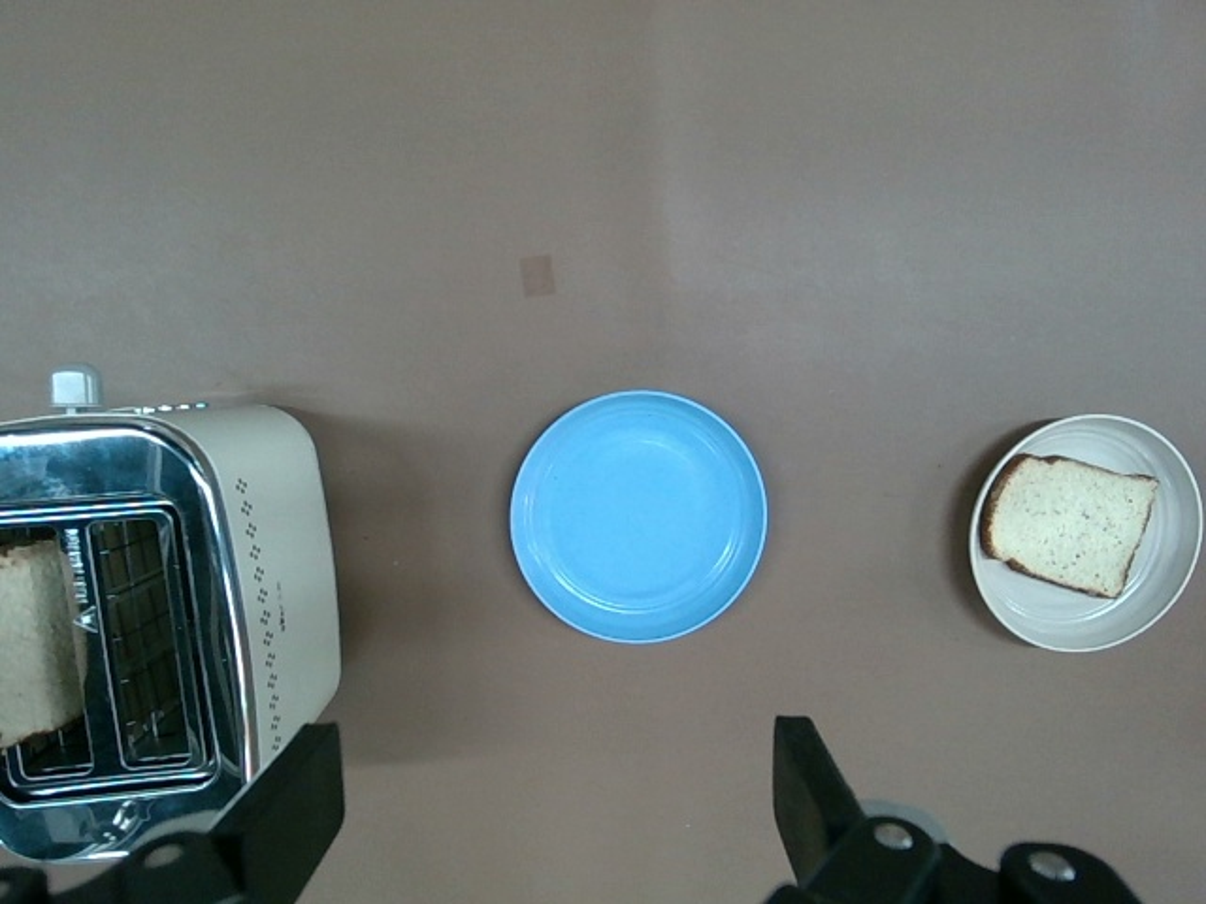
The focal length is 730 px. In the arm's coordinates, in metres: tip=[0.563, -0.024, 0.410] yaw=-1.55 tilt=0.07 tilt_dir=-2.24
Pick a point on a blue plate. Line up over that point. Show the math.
Blue plate: pixel (637, 500)
Going straight down, the gripper lands at: (568, 471)
Offset right in the image ≈ 0.053 m
Offset up in the image ≈ -0.025 m
Image right, in the arm's axes = (cos(yaw), sin(yaw)) = (cos(-1.55), sin(-1.55)) = (0.021, -1.000)
Image up, in the arm's axes = (-sin(yaw), cos(yaw)) = (1.000, 0.021)
Move = offset right * image right + offset up * image up = 0.053 * (0.021, -1.000) + (-0.025) * (1.000, 0.021) = (-0.024, -0.054) m
New position = tip + move = (0.563, -0.024) + (-0.024, -0.054) = (0.539, -0.078) m
Distance to move = sqrt((-0.024)^2 + (-0.054)^2) = 0.059 m
Already lined up (within 0.02 m)? 0.059 >= 0.02, so no
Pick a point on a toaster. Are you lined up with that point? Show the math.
Toaster: pixel (181, 509)
Going straight down, the gripper lands at: (568, 471)
Offset right in the image ≈ -0.205 m
Offset up in the image ≈ 0.011 m (as if seen from straight overhead; perspective puts the point's pixel below the landing spot)
Image right, in the arm's axes = (cos(yaw), sin(yaw)) = (cos(-1.55), sin(-1.55)) = (0.021, -1.000)
Image up, in the arm's axes = (-sin(yaw), cos(yaw)) = (1.000, 0.021)
Move = offset right * image right + offset up * image up = -0.205 * (0.021, -1.000) + 0.011 * (1.000, 0.021) = (0.007, 0.205) m
New position = tip + move = (0.563, -0.024) + (0.007, 0.205) = (0.570, 0.181) m
Distance to move = sqrt(0.007^2 + 0.205^2) = 0.205 m
Lined up (within 0.02 m)? 0.205 >= 0.02, so no
